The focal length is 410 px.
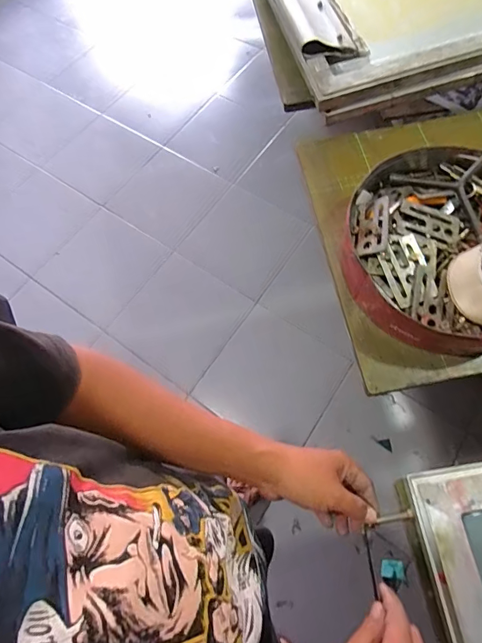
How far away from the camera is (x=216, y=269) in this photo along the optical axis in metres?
1.675

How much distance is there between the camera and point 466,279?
1.491 ft

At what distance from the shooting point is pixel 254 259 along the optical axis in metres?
1.627

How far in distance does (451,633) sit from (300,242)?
1.295 m

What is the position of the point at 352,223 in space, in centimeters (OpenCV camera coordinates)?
(14.4, -12.8, 51.0)

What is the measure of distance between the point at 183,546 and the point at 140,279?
60.80 inches

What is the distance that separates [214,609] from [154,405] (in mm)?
167

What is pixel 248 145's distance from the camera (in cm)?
209.1

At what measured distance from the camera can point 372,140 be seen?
62.0 centimetres

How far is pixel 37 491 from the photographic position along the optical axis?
0.257 meters

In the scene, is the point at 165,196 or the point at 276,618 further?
the point at 165,196

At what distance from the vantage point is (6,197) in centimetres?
179.1

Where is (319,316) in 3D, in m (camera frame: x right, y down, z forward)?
(0.281, -0.025, 1.462)

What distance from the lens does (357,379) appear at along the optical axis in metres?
1.394

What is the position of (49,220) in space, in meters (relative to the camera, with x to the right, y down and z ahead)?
(-0.816, -0.439, 1.773)

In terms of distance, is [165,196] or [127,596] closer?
[127,596]

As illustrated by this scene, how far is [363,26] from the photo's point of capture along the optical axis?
66.8 cm

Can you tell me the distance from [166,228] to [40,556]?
1.591 metres

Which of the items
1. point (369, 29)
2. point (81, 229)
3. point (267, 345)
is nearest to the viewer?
point (369, 29)

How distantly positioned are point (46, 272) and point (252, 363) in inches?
36.85

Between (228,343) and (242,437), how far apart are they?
114.9cm

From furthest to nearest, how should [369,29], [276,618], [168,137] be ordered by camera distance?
1. [168,137]
2. [276,618]
3. [369,29]
